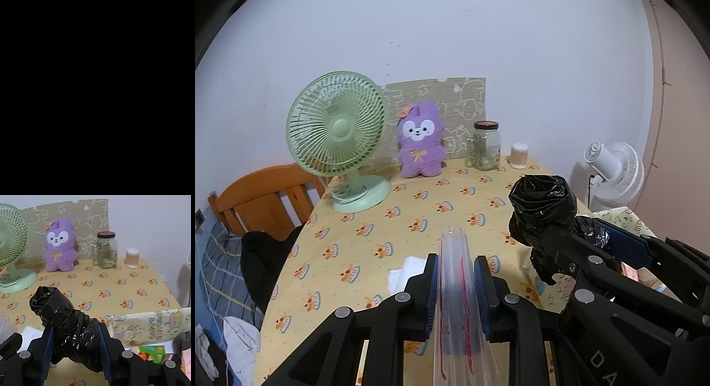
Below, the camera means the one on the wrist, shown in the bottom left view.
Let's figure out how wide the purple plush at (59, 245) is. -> 12.2 centimeters.
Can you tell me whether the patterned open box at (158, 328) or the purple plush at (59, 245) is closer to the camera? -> The patterned open box.
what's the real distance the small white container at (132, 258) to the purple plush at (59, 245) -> 28.9 centimeters.
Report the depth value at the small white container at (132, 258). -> 53.8 centimeters.
